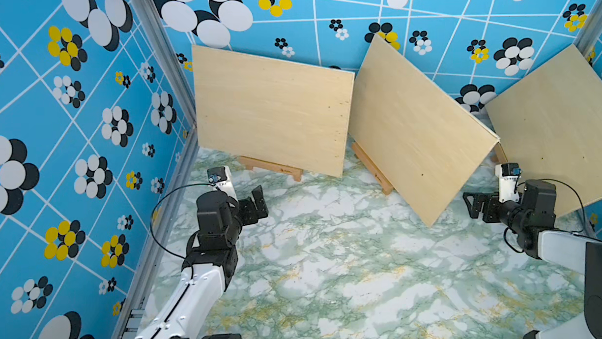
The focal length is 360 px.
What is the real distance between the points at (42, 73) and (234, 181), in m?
0.528
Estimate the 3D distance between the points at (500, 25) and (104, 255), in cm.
115.8
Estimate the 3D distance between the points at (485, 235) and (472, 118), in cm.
35.2
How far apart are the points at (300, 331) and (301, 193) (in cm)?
36.3
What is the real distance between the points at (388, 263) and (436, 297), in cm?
13.7
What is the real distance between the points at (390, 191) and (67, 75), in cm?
78.8
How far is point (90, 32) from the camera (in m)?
0.770
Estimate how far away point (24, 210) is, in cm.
61.3
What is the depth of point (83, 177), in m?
0.760
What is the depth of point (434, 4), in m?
0.973
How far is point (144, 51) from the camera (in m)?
0.970
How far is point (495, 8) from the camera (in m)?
0.976
